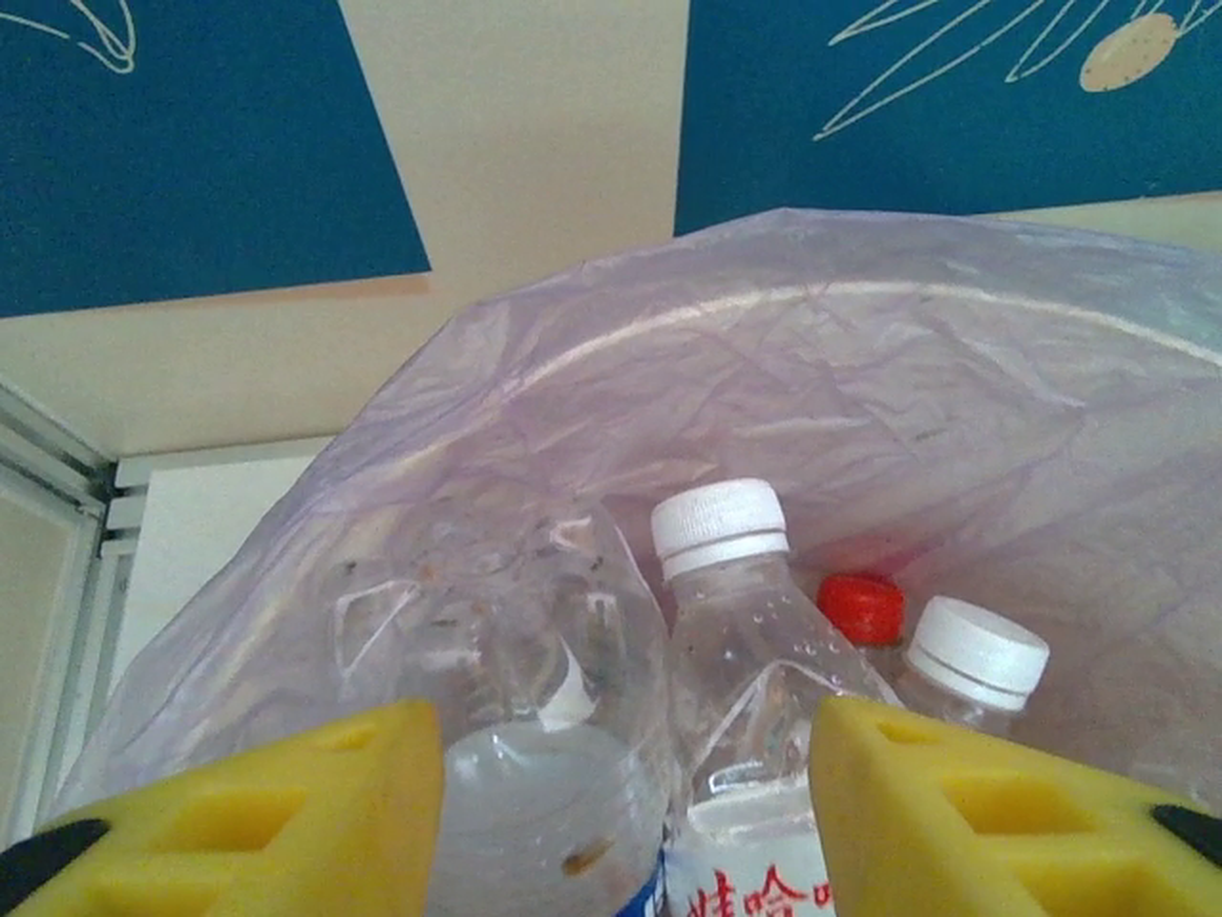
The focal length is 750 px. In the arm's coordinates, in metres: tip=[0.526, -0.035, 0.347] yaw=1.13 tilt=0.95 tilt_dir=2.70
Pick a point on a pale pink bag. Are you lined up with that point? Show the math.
Pale pink bag: pixel (860, 344)
Where the gripper would land, going straight down: (627, 789)
Error right in the picture ~ 0.053 m
Error up in the picture ~ 0.088 m
Picture right, in the arm's axes = (cos(yaw), sin(yaw)) = (cos(1.13), sin(1.13)) = (0.427, 0.904)
Picture up, in the arm's axes = (-sin(yaw), cos(yaw)) = (-0.904, 0.427)
Move = error right * picture right + error up * picture up = 0.053 * (0.427, 0.904) + 0.088 * (-0.904, 0.427) = (-0.057, 0.085) m
Target = tip + move = (0.526, -0.035) + (-0.057, 0.085) = (0.469, 0.050) m
Distance to move = sqrt((-0.057)**2 + 0.085**2) = 0.102 m
Lined up (within 0.02 m)? 0.102 >= 0.02, so no
